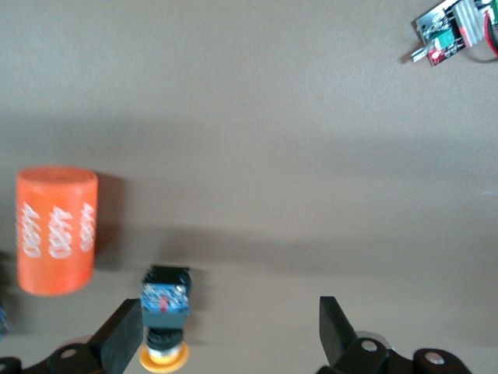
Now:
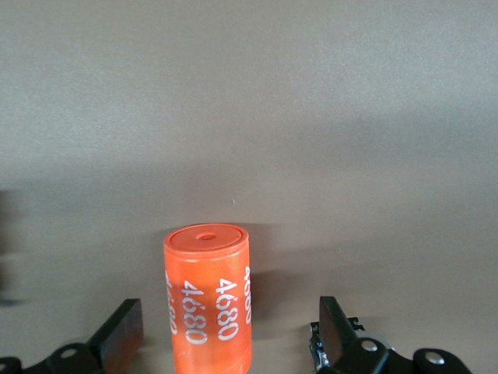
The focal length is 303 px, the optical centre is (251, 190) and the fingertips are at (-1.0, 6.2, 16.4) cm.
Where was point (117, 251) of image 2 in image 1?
out of view
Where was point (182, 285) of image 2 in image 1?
[23, 207]
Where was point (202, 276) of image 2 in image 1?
[40, 203]
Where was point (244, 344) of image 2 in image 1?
[77, 266]
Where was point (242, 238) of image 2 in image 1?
[87, 181]
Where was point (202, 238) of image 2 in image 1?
[52, 174]
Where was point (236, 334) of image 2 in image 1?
[69, 256]
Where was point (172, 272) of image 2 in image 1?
[19, 197]
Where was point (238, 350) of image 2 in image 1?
[69, 269]
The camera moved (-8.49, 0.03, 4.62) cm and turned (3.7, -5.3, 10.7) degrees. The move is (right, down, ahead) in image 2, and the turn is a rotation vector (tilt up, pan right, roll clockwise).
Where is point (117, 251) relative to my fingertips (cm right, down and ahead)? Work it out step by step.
Match in image 1: out of view, so can't triangulate
Depth ≈ 19.0 cm
Right of the camera = (x − centre x) × depth / focal length = (117 − 251) × 19.0 / 303 = -8.4 cm
Down from the camera = (y − centre y) × depth / focal length = (251 − 190) × 19.0 / 303 = 3.8 cm
Offset = (right, down, depth) − fingertips = (-8.4, 3.8, 19.0) − (-1.0, 6.2, 16.4) = (-7.4, -2.4, 2.6) cm
If I closed now, would that point be between the fingertips? no
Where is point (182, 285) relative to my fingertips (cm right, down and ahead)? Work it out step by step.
Match in image 1: (23, 207)
Lens distortion: small
Without the rotation = (23, 207) rotated by (-3.7, 5.3, -10.7) degrees = (70, 262)
Parallax in x = 70 − 182 = -112 px
Pixels from centre = 70 − 251 = -181 px
Depth = (focal length × move right − pixels from centre × move ahead) / parallax = (303 × (-8.49) − (-181) × 4.62) / (-112) = (-2572.47 − (-836.22)) / (-112) = -1736.25 / (-112) = 15.5 cm
Right of the camera = (x − centre x) × depth / focal length = (182 − 251) × 15.5 / 303 = -3.5 cm
Down from the camera = (y − centre y) × depth / focal length = (285 − 190) × 15.5 / 303 = 4.9 cm
Offset = (right, down, depth) − fingertips = (-3.5, 4.9, 15.5) − (-1.0, 6.2, 16.4) = (-2.5, -1.3, -0.9) cm
If I closed now, would that point be between the fingertips? maybe
